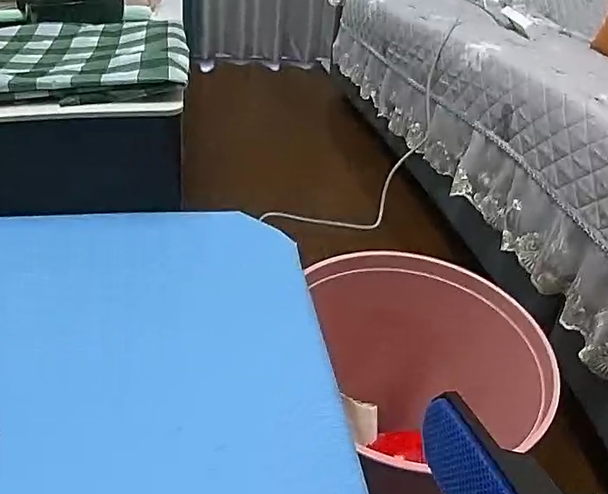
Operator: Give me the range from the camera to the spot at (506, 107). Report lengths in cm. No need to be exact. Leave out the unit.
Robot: 80
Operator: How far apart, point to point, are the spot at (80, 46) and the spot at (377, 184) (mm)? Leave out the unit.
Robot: 862
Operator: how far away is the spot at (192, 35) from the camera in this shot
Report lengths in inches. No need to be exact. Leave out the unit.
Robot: 82
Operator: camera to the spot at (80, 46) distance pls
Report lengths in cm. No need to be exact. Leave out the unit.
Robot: 53
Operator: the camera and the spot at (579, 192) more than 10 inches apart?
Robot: Yes.
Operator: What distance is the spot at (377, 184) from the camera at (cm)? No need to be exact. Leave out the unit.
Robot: 128
